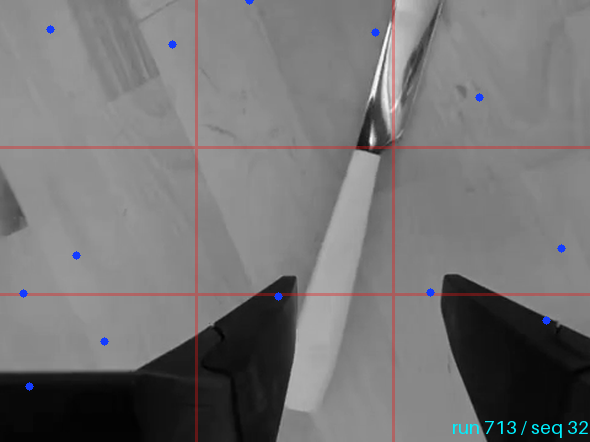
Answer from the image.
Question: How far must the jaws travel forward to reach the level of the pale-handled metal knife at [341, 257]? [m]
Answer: Roughly 0.034 m ahead of the tips.

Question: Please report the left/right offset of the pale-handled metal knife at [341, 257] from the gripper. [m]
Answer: That's 0.007 m left.

